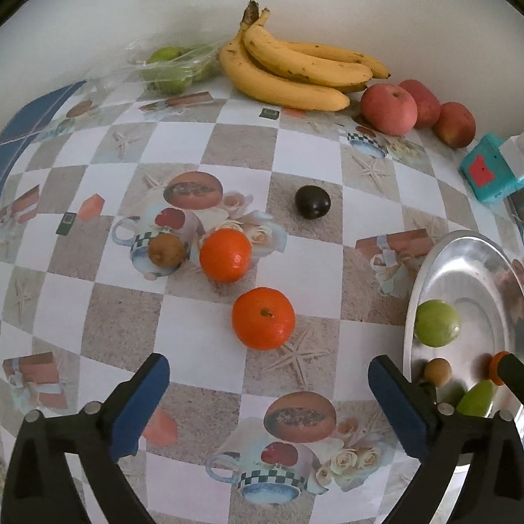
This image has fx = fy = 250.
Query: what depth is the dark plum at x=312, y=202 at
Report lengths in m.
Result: 0.182
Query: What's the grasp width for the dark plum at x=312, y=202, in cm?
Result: 2.9
